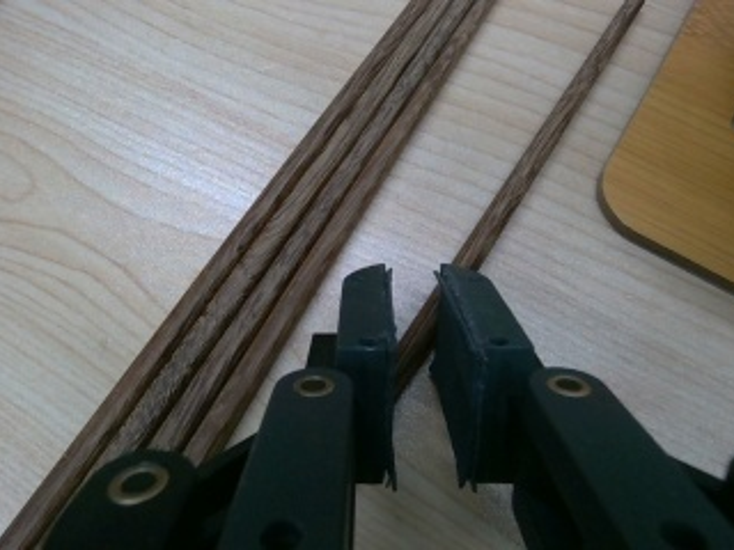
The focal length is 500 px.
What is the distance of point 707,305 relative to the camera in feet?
0.375

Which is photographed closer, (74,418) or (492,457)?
(492,457)

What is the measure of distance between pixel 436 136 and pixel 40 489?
122 millimetres

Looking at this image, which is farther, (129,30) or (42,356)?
(129,30)

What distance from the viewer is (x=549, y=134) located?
129 millimetres

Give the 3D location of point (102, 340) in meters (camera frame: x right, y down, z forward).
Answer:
(-0.062, 0.015, 0.118)

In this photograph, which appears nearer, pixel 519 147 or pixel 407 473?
pixel 407 473

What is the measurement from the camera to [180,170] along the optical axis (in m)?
0.130

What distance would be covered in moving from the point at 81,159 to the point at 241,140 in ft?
0.142

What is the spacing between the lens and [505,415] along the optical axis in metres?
0.074

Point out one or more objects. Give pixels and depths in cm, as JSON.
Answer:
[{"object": "bamboo coaster", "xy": [712, 195], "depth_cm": 11.9}]

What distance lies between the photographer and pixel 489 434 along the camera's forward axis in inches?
2.94

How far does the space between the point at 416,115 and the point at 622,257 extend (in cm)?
6.2

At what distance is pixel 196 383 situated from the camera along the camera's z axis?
110mm

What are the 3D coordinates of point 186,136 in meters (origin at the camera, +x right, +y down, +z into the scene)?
(-0.048, -0.037, 0.133)

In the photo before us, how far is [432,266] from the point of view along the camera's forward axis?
0.393 ft

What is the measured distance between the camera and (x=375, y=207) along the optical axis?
0.411 ft

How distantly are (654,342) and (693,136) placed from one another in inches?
2.16
